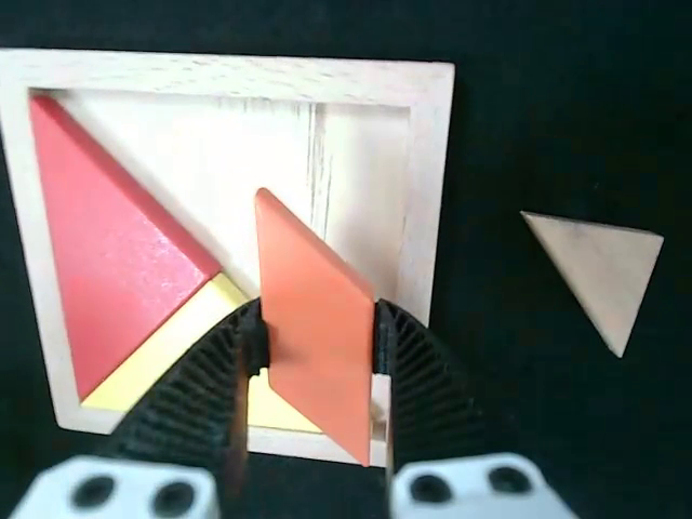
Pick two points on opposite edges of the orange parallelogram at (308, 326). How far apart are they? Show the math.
True size ≈ 2.6 cm
Edges: (267, 329), (373, 323)
Size in the image = √((373 - 267)² + (329 - 323)²) = 106 px
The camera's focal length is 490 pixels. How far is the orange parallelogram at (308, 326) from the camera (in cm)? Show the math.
Depth = focal length × true size / size in the image = 490 × 2.6 / 106 = 12.0 cm
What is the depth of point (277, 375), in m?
0.124
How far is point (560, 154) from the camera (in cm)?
12.6
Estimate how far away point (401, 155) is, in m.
0.129
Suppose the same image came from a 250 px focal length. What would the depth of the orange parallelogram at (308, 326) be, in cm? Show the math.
Depth = focal length × true size / size in the image = 250 × 2.6 / 106 = 6.1 cm
